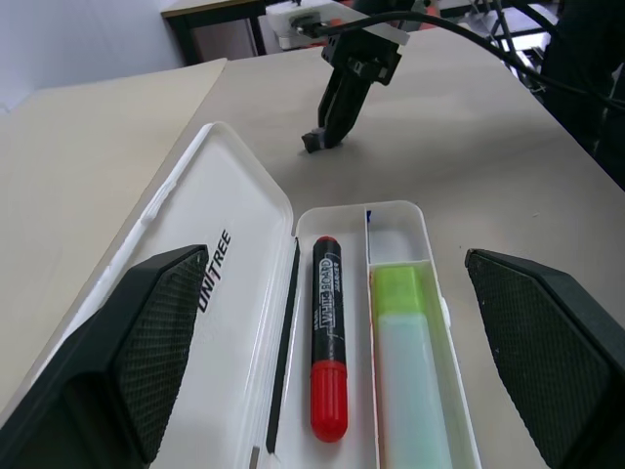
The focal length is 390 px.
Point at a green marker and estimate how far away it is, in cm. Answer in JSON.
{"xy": [413, 420], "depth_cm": 16.6}
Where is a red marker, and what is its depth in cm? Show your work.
Location: (328, 371)
Endpoints: (312, 339), (344, 339)
Size in pixels = 344 - 312 = 32 px
Physical size ~ 1.6 cm
Depth = focal length * physical size / size in pixels = 390 * 1.6 / 32 = 19.5 cm
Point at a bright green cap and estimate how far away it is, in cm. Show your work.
Location: (395, 283)
Endpoints: (373, 292), (420, 288)
Size in pixels = sqrt((420 - 373)**2 + (292 - 288)**2) = 47 px
Physical size ~ 2.6 cm
Depth = focal length * physical size / size in pixels = 390 * 2.6 / 47 = 21.6 cm
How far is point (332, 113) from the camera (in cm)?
33.5
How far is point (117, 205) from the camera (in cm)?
36.8
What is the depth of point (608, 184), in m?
0.260
